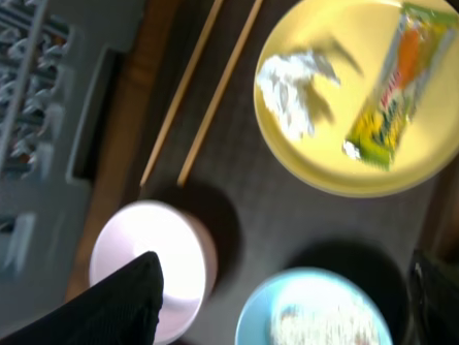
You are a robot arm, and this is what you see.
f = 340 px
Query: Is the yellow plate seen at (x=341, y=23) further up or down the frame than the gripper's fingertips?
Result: up
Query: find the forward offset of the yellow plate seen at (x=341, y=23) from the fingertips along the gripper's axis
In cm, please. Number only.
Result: 25.6
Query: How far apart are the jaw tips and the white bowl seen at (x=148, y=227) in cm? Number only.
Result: 26.9
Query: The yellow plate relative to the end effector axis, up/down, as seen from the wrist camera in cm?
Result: 5.6 up
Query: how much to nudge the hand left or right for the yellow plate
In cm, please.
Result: 5.6 right
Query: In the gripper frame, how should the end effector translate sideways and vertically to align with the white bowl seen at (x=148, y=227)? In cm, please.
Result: 13.0 left; 12.8 down
